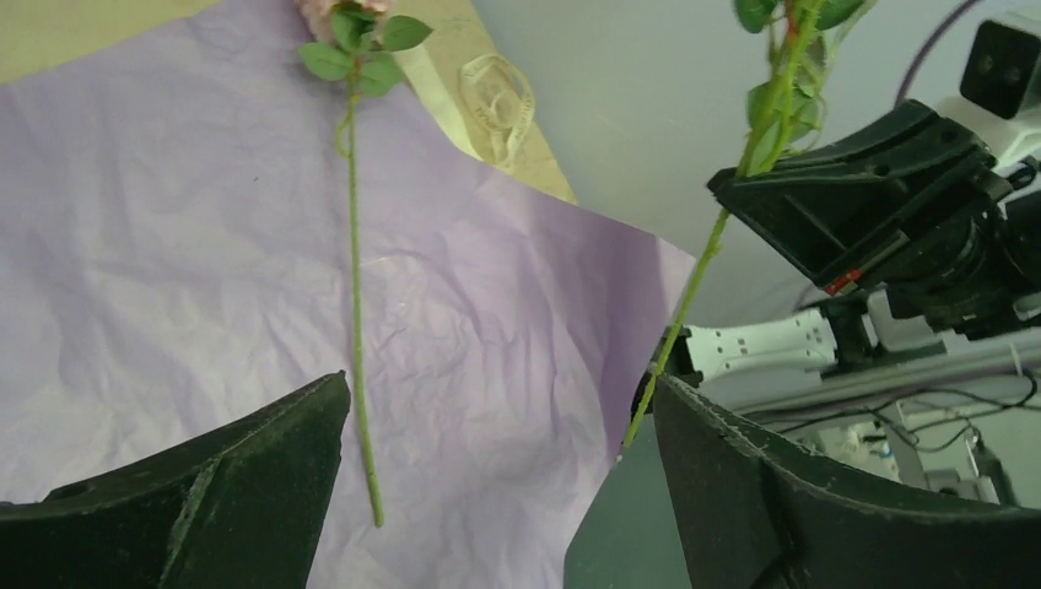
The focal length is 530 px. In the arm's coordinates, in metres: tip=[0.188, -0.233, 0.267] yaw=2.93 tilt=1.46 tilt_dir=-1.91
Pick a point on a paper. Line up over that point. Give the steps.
Paper: at (174, 276)
Spot straight below the gripper: (174, 501)
Gap right in the picture ≈ -0.042 m
Gap up in the picture ≈ 0.128 m
Picture right, in the arm's axes = (cos(yaw), sin(yaw)) = (cos(2.93), sin(2.93)) = (-0.978, 0.210)
Picture up, in the arm's axes = (-sin(yaw), cos(yaw)) = (-0.210, -0.978)
Move = gap right × picture right + gap up × picture up = -0.042 × (-0.978, 0.210) + 0.128 × (-0.210, -0.978) = (0.014, -0.134) m
New position = tip + move = (0.188, -0.233) + (0.014, -0.134) = (0.202, -0.367) m
Distance to move = √(0.014² + (-0.134)²) = 0.135 m
Lined up to begin with (within 0.02 m)? 0.135 ≥ 0.02, so no
